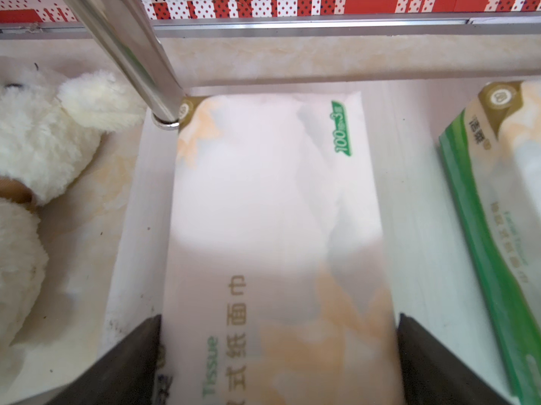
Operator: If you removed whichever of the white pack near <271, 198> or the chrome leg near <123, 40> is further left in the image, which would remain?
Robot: The white pack.
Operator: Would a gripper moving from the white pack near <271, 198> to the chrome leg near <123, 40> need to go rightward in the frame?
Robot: No.
